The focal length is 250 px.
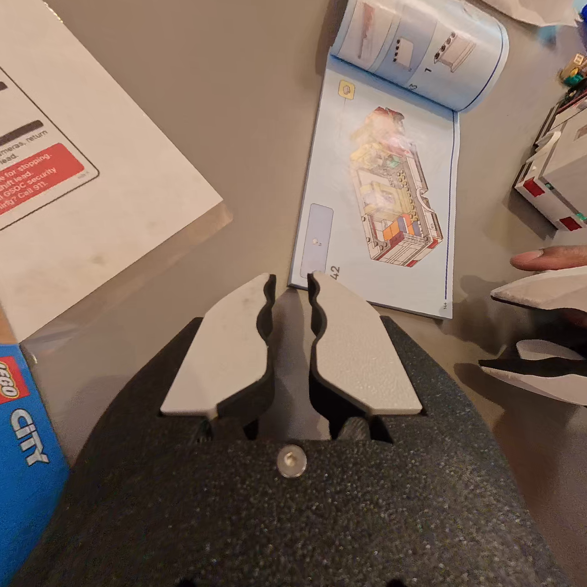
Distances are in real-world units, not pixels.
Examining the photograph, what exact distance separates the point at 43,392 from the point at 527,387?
280mm

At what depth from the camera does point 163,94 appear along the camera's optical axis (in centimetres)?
16.1

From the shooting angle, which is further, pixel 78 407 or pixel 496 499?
pixel 78 407

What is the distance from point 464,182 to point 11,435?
0.328 m

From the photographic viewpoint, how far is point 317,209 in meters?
0.174

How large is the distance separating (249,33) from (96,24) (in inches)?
3.92

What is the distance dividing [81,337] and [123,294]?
29mm

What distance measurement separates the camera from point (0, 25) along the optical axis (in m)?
0.141

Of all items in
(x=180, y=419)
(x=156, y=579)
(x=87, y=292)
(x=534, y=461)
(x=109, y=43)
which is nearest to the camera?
(x=156, y=579)

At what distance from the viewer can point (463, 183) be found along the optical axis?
0.217 m

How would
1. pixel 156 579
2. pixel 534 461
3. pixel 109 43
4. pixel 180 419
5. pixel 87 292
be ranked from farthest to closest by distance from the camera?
pixel 534 461
pixel 109 43
pixel 87 292
pixel 180 419
pixel 156 579

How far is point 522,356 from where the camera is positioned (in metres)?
0.186

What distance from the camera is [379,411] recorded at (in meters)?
0.063

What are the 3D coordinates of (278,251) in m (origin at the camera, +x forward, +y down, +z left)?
(0.165, -0.028, 0.010)

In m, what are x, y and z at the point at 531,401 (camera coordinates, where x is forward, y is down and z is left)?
(0.200, 0.088, -0.193)

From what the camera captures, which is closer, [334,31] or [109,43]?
[109,43]

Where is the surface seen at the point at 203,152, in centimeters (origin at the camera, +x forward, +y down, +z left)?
(16.2, -9.3, 5.9)

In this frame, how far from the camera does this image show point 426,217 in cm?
19.6

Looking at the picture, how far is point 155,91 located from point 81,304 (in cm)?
14.2

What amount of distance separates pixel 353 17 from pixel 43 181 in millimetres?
219

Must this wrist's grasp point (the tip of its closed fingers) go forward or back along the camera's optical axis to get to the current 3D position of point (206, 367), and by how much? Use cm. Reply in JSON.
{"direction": "back", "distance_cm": 7.0}

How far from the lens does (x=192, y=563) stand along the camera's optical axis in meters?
0.038

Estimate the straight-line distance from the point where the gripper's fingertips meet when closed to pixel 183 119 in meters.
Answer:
0.128

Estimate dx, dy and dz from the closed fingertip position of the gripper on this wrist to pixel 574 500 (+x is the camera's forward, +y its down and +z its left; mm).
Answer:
(52, 175, -224)

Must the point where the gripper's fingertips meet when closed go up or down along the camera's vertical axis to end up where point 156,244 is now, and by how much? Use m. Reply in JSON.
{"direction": "up", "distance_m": 0.019}

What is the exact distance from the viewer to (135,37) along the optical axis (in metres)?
0.161
